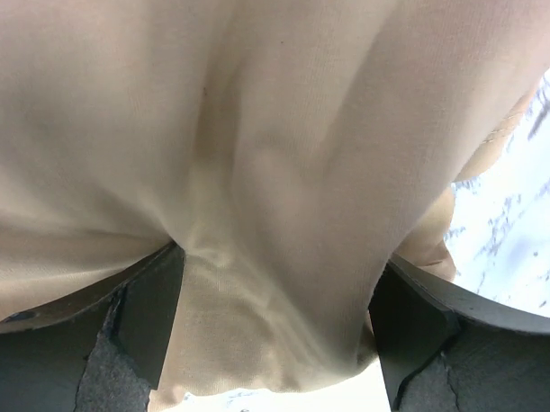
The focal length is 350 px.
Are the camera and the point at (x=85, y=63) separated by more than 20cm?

No.

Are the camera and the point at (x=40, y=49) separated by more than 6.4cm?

Yes.

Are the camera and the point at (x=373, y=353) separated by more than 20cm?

No.

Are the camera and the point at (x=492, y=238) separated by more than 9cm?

Yes.

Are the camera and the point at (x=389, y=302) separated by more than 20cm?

No.

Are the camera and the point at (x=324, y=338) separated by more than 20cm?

No.

